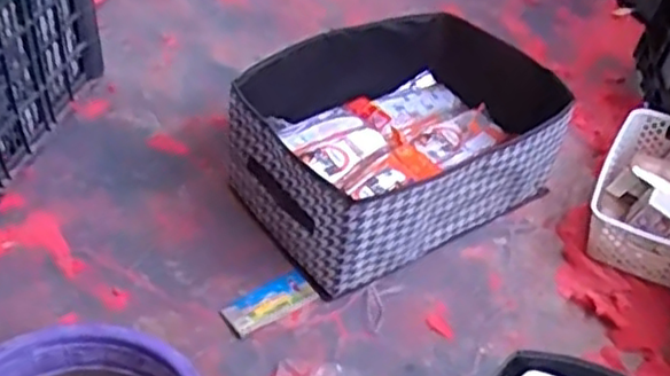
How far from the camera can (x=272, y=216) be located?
1103 mm

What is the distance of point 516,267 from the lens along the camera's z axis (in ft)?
3.70

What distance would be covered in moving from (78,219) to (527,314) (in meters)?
0.66

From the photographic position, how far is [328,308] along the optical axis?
105.7cm

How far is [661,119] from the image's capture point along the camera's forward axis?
128.4 centimetres

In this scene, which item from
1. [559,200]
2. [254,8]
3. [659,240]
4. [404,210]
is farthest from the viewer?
[254,8]

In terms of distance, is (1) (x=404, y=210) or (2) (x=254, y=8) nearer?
(1) (x=404, y=210)

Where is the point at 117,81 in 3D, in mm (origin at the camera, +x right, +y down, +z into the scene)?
(-383, -187, 1401)

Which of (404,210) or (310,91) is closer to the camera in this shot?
(404,210)

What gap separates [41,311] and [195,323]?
0.650 ft

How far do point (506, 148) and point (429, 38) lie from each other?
30.4 cm

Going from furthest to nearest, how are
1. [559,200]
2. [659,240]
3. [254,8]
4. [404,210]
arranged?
1. [254,8]
2. [559,200]
3. [659,240]
4. [404,210]

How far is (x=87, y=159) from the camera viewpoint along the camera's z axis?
1.24m

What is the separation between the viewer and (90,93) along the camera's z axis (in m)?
1.38

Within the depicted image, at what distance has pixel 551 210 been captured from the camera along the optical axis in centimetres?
122.5

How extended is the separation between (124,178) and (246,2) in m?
0.49

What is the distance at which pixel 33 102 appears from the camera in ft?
3.98

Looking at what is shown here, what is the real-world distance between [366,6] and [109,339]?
0.97m

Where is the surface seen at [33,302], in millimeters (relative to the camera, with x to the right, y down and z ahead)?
(-395, 150, 1039)

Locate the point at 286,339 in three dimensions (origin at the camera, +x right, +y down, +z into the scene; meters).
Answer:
(-0.062, 0.194, 1.001)

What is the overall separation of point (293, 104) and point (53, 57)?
38.8 centimetres

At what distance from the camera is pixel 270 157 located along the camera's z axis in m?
1.06

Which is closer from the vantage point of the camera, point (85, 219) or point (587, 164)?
point (85, 219)
